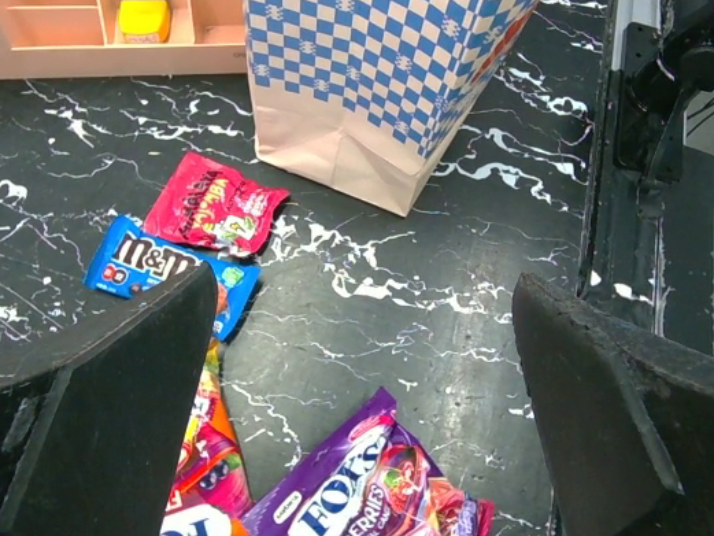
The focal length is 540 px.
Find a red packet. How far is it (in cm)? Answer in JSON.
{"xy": [208, 206], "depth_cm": 47.4}
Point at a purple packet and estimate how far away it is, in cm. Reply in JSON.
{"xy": [367, 485], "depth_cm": 37.5}
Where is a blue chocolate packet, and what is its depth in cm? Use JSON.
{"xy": [133, 261], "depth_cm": 44.1}
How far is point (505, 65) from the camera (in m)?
0.585
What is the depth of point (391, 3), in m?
0.312
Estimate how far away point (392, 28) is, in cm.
32.6
